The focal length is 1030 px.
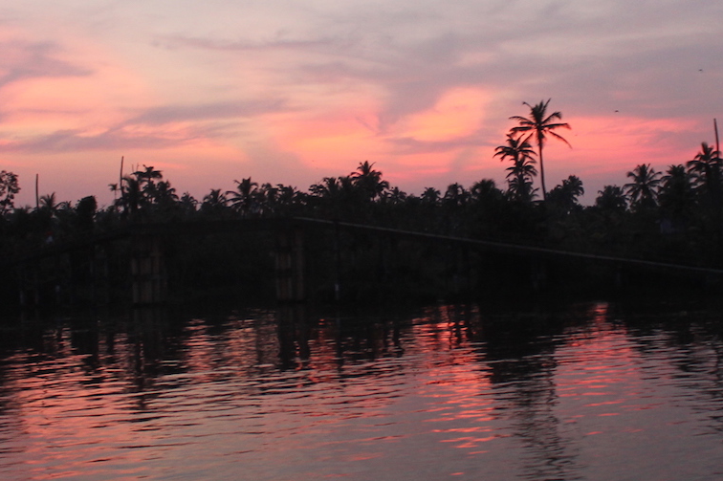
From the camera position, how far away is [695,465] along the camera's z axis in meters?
19.0

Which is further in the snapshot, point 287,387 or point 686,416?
point 287,387

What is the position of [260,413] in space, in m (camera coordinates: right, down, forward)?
(-2.79, 4.85, 29.46)

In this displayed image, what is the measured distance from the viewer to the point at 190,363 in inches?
1827

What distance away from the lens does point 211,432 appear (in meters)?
26.3

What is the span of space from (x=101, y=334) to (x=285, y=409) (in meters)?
44.1

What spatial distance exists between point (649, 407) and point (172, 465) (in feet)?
39.9

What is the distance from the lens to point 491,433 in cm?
2409

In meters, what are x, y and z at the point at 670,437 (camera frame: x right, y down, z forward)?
(6.70, 4.27, 22.00)

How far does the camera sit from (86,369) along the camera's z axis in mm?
46861

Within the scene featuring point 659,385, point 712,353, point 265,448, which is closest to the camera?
point 265,448

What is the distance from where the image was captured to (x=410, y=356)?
4521 cm

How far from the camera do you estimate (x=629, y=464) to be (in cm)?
1957

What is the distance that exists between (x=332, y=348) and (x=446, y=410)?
76.7 feet

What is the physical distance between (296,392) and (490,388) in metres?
6.36

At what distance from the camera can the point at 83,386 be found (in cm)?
3967

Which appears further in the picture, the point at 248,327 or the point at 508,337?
the point at 248,327

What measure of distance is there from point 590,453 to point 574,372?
1483 cm

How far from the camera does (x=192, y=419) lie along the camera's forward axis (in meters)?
29.0

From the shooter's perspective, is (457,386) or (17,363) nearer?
(457,386)

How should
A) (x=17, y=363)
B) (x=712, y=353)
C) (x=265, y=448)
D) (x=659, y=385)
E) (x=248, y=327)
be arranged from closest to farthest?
(x=265, y=448) → (x=659, y=385) → (x=712, y=353) → (x=17, y=363) → (x=248, y=327)

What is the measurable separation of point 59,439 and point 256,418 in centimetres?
501

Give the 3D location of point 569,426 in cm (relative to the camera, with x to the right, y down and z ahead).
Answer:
(495, 443, 2431)
